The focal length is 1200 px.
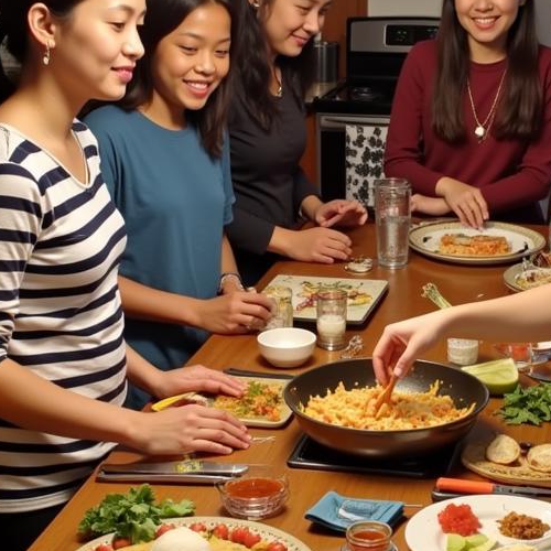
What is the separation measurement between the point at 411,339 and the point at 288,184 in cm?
130

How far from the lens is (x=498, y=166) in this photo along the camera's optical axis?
3.50 meters

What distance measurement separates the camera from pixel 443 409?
194cm

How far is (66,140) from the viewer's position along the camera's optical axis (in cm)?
201

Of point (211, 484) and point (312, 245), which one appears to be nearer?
point (211, 484)

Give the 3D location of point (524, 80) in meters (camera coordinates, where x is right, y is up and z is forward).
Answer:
(0.72, 0.56, 3.43)

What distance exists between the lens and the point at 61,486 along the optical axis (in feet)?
6.41

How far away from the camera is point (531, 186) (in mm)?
3382

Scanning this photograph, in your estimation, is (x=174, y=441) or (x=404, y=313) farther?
(x=404, y=313)

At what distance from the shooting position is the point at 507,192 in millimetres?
3368

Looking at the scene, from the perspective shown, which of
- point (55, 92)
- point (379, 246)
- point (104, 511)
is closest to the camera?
point (104, 511)

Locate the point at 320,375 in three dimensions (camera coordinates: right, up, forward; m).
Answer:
(0.08, -0.17, 2.05)

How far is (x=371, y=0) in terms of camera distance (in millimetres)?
5200

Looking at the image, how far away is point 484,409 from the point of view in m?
1.96

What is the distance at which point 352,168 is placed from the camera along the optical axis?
15.5 ft

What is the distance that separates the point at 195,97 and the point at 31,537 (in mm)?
981

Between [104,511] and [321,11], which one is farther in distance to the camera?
[321,11]

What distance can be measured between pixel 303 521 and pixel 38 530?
492 millimetres

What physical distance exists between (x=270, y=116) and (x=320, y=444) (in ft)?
4.25

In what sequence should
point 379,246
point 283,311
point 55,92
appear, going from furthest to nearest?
point 379,246, point 283,311, point 55,92

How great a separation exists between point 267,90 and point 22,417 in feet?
4.65

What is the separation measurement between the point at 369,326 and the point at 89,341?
0.71m

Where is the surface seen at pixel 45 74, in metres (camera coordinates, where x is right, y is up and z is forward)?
(-0.37, 0.33, 1.97)
